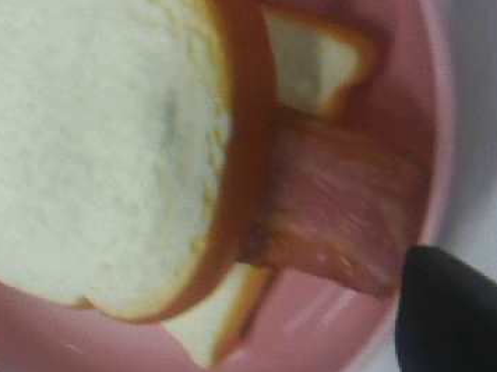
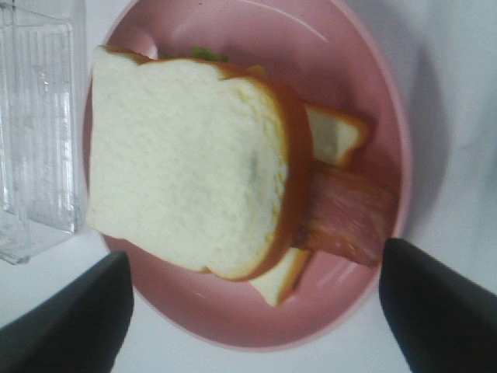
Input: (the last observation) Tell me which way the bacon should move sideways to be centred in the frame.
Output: Left.
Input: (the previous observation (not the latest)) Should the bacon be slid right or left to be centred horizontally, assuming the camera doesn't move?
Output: Left.
